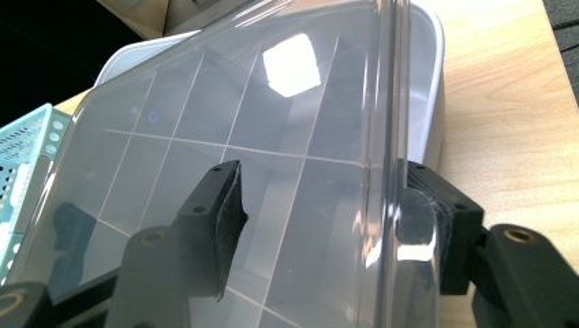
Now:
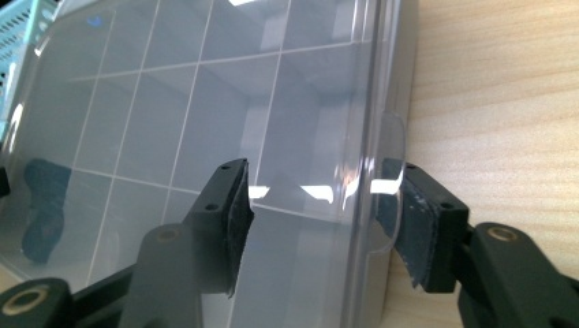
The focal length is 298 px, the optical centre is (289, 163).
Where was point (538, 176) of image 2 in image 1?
hidden
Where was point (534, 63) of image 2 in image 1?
[504, 177]
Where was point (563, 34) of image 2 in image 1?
[523, 151]
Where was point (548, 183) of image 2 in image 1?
hidden
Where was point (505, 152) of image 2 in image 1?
hidden
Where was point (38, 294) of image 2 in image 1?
on the gripper
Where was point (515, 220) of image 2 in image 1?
out of view
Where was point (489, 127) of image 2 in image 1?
hidden
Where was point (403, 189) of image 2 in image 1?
on the gripper
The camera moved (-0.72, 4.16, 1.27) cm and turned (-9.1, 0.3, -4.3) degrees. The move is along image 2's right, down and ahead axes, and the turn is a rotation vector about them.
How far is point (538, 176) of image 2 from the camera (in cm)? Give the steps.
In image 1: hidden, so can't triangulate
Depth by eye ≈ 14.0 cm
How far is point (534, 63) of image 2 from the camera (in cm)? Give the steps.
In image 1: (504, 177)
Lens distortion: small
Corrected for the turn = (504, 177) rotated by (9.1, -0.3, 4.3) degrees = (502, 146)
Disparity in y = 146 − 63 = 83 px
Pixels from centre = 146 − 163 = -17 px
Depth = (focal length × move down − pixels from centre × move ahead) ÷ disparity = (298 × 4.16 − (-17) × 1.27) ÷ 83 = (1239.68 − (-21.59)) ÷ 83 = 1261.27 ÷ 83 = 15.2 cm
